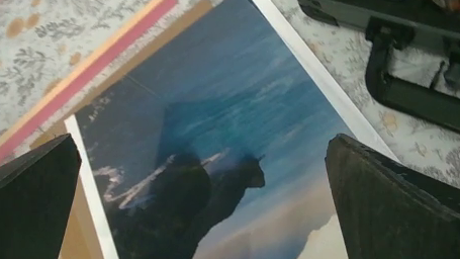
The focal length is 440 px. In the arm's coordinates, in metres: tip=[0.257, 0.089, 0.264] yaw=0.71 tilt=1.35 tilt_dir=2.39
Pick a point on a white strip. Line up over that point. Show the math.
White strip: pixel (105, 232)
Going straight down, the gripper lands at: (351, 235)
Gap right in the image ≈ -0.255 m
Gap up in the image ≈ 0.020 m
Image right, in the arm's axes = (cos(yaw), sin(yaw)) = (cos(0.71), sin(0.71)) = (0.758, 0.652)
Image up, in the arm's axes = (-sin(yaw), cos(yaw)) = (-0.652, 0.758)
Move = gap right · image right + gap up · image up = -0.255 · (0.758, 0.652) + 0.020 · (-0.652, 0.758) = (-0.206, -0.151) m
Target = tip + move = (0.257, 0.089) + (-0.206, -0.151) = (0.051, -0.062) m
Length of the move = √((-0.206)² + (-0.151)²) = 0.255 m
Lined up to begin with (within 0.02 m)? 0.255 ≥ 0.02, so no
